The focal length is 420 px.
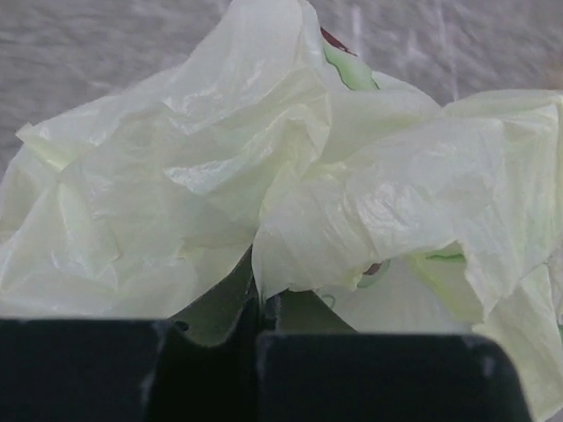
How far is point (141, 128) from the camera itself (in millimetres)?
153

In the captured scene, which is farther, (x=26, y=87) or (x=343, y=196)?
(x=26, y=87)

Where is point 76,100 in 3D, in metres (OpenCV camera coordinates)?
(-0.146, -0.078, 0.295)

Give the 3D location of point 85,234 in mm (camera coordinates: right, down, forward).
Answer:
(-72, 9, 156)

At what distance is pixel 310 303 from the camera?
9.0 centimetres

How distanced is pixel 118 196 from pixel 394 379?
143 millimetres

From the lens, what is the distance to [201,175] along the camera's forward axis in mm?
148

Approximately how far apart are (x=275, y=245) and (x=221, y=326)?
40 millimetres

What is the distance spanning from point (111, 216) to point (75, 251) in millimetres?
19

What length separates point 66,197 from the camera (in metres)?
0.156

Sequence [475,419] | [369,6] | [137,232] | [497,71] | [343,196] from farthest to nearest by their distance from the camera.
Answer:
[497,71]
[369,6]
[137,232]
[343,196]
[475,419]

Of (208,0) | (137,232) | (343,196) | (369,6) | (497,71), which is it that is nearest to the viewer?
(343,196)

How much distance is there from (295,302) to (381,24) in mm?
370

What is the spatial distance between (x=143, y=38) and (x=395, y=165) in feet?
0.883

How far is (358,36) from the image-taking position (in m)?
0.379

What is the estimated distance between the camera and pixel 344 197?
0.369 ft

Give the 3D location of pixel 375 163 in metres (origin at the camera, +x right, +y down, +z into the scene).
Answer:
(0.027, -0.013, 0.117)

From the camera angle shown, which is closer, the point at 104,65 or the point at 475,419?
the point at 475,419

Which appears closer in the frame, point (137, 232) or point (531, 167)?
point (531, 167)

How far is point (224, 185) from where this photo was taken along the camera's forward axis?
14.5cm

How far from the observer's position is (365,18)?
38.5cm

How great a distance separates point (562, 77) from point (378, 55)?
0.242m

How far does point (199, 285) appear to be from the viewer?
15.5 cm
